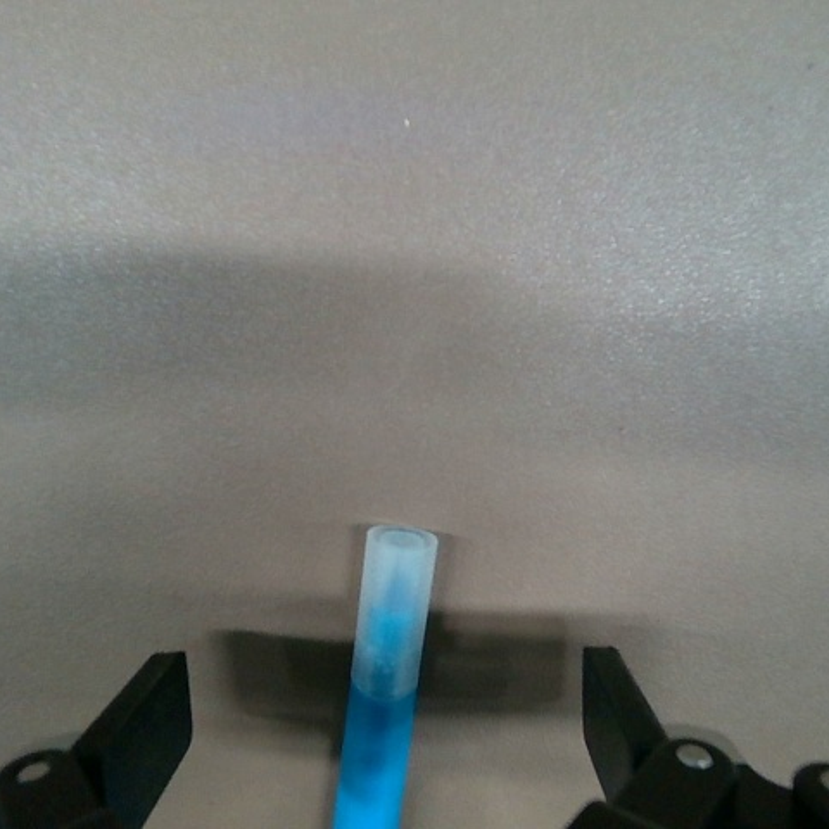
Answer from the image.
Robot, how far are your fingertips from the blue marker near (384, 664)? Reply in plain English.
1.8 centimeters, roughly.

